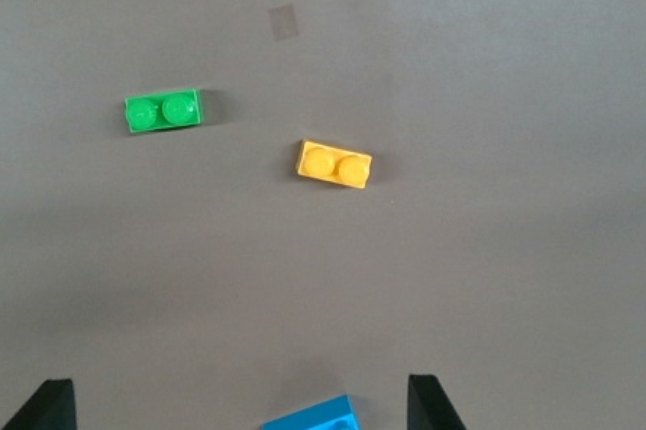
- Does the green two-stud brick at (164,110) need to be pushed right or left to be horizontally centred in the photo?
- right
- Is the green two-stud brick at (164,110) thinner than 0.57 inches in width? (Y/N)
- N
